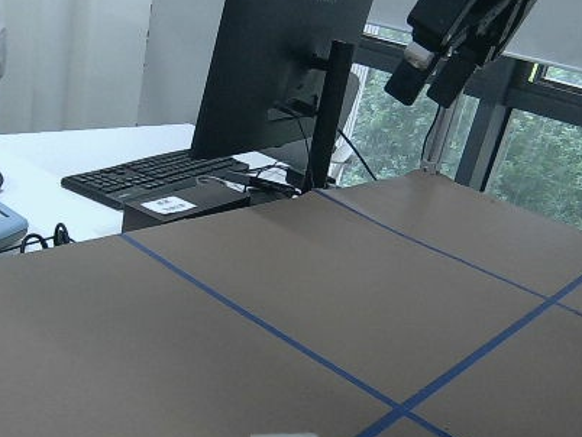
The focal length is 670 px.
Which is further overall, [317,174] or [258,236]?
[317,174]

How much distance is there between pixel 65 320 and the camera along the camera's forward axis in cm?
59.7

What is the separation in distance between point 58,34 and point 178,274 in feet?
6.531

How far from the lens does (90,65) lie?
247.8 centimetres

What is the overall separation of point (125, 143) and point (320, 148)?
0.521 m

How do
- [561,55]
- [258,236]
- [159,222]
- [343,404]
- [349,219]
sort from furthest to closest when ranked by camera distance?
[561,55] → [349,219] → [159,222] → [258,236] → [343,404]

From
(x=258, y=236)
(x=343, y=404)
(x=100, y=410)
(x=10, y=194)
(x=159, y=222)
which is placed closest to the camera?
(x=100, y=410)

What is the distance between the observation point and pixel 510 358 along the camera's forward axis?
0.720 meters

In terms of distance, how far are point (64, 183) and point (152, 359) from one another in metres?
0.706

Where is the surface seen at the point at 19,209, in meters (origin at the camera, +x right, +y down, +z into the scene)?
(-0.437, -0.016, 1.057)

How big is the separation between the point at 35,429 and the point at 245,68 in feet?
2.356

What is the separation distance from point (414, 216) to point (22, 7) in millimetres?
1833

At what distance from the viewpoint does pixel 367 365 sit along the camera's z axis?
2.108 ft

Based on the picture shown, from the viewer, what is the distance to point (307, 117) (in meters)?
1.291

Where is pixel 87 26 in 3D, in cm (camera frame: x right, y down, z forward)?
(-73.7, -69.5, 242.2)

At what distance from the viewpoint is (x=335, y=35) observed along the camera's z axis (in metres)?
1.287

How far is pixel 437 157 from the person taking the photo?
139.5 cm

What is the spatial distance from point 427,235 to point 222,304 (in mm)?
454

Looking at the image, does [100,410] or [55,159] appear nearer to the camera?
[100,410]

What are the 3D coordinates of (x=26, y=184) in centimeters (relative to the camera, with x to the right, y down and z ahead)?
(-46.7, -6.1, 116.2)

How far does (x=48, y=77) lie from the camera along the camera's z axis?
8.116 feet

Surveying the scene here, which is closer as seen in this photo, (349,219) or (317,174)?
(349,219)

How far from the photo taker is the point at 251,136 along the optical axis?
1.147 metres
